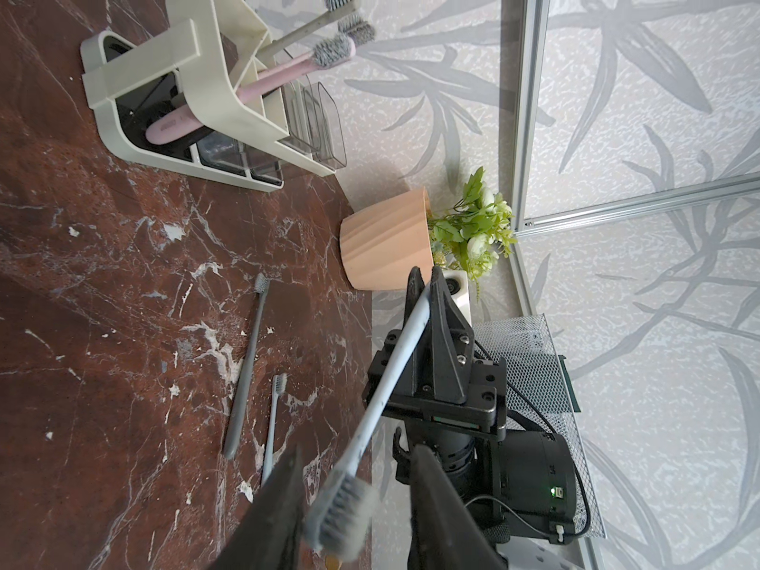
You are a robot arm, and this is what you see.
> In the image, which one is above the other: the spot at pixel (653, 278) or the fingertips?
the spot at pixel (653, 278)
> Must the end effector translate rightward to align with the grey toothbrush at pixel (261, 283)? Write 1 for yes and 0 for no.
0
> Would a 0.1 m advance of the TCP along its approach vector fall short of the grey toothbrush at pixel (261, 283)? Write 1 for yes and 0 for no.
1
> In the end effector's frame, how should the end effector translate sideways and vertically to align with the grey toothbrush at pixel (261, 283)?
left by 0.111 m, then down by 0.083 m
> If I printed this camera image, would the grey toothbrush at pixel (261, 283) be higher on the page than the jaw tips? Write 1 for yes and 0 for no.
1
